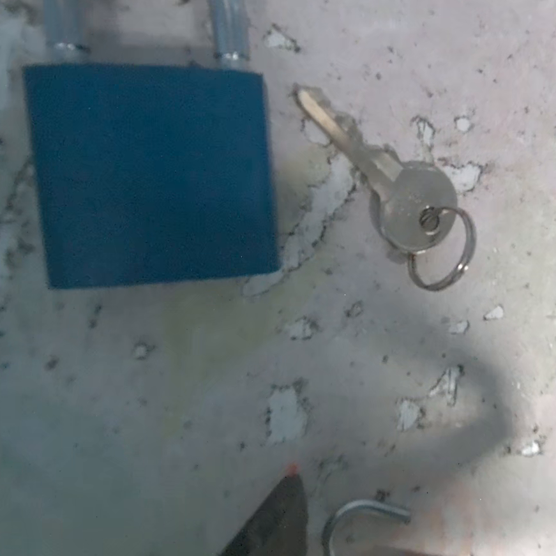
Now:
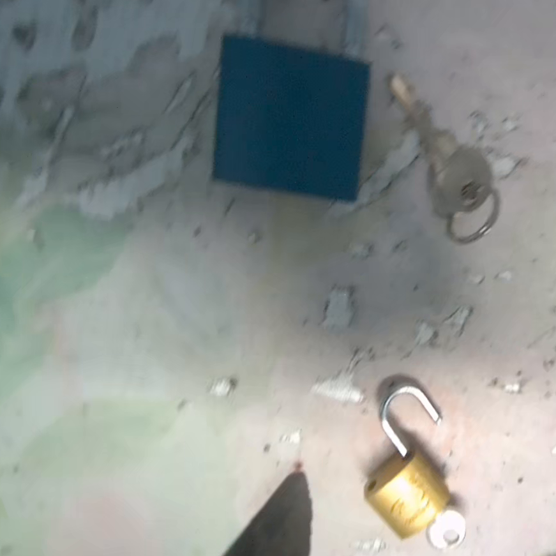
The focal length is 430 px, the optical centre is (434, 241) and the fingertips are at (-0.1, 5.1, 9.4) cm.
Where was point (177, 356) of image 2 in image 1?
[57, 551]
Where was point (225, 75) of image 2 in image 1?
[39, 130]
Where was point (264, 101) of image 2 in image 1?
[109, 157]
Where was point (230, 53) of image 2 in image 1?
[40, 96]
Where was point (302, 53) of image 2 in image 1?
[155, 76]
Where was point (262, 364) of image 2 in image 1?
[191, 522]
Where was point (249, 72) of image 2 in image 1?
[77, 119]
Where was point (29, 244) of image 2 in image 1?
out of view
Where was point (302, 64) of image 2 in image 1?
[158, 93]
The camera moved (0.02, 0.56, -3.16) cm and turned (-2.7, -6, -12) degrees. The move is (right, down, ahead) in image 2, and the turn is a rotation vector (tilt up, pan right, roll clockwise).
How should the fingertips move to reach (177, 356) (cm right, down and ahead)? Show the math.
Match in image 1: (57, 551)
Lens distortion: small
Corrected for the turn = (57, 551) rotated by (2.7, 6, 12) degrees = (92, 427)
Parallax in x = 92 - 177 = -85 px
Pixels from centre = 92 - 434 = -342 px
Depth = (focal length · move right - pixels from centre · move ahead) / parallax = (430 · 0.02 - (-342) · (-3.16)) / (-85) = (8.6 - 1080.72) / (-85) = -1072.12 / (-85) = 12.6 cm
Right of the camera ≈ -7.5 cm
Down from the camera ≈ 3.1 cm
From the fingertips = (right, down, depth) - fingertips = (-7.5, 3.1, 12.6) - (-0.1, 5.1, 9.4) = (-7.4, -2.0, 3.2) cm
Would the fingertips close on that exact spot? no
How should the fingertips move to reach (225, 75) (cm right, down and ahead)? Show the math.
Match in image 1: (39, 130)
Lens distortion: small
Corrected for the turn = (39, 130) rotated by (2.7, 6, 12) degrees = (140, 48)
Parallax in x = 140 - 225 = -85 px
Pixels from centre = 140 - 434 = -294 px
Depth = (focal length · move right - pixels from centre · move ahead) / parallax = (430 · 0.02 - (-294) · (-3.16)) / (-85) = (8.6 - 929.04) / (-85) = -920.44 / (-85) = 10.8 cm
Right of the camera ≈ -5.3 cm
Down from the camera ≈ -3.9 cm
From the fingertips = (right, down, depth) - fingertips = (-5.3, -3.9, 10.8) - (-0.1, 5.1, 9.4) = (-5.2, -9.0, 1.4) cm
Would the fingertips close on that exact spot? no
